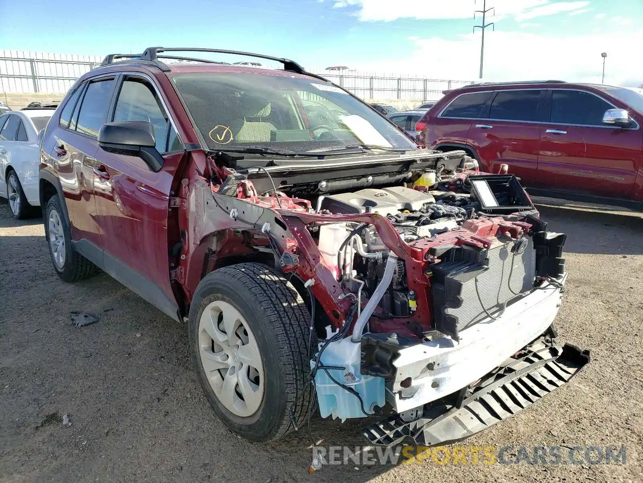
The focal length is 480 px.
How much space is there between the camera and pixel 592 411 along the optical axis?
2.70 metres

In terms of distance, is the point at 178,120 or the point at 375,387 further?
the point at 178,120

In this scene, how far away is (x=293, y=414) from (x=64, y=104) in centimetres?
408

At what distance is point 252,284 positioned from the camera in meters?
2.34

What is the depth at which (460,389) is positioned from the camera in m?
2.17

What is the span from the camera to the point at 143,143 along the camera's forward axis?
2777 millimetres

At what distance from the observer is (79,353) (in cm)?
350

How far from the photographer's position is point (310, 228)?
8.02ft

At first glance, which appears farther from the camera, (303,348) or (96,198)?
(96,198)

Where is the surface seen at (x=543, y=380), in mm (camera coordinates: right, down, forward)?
(1211, 759, 2600)

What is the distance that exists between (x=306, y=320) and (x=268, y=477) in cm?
78

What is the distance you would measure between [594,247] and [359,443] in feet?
15.1

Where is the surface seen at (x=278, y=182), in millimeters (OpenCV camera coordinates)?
(-249, -342, 2746)

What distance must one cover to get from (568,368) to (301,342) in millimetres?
1624

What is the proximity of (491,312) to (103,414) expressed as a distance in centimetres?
226

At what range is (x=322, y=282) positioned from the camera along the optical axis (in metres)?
2.25

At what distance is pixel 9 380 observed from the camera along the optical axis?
3168 millimetres

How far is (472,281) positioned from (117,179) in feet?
8.29

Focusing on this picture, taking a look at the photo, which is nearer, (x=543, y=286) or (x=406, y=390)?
(x=406, y=390)

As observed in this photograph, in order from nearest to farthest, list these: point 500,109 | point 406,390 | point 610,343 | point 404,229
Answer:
point 406,390 < point 404,229 < point 610,343 < point 500,109

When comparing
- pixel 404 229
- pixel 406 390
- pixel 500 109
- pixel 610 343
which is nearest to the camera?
pixel 406 390

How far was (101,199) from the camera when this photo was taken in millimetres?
3629

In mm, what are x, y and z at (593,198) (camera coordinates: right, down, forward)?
(3788, -602, 6629)
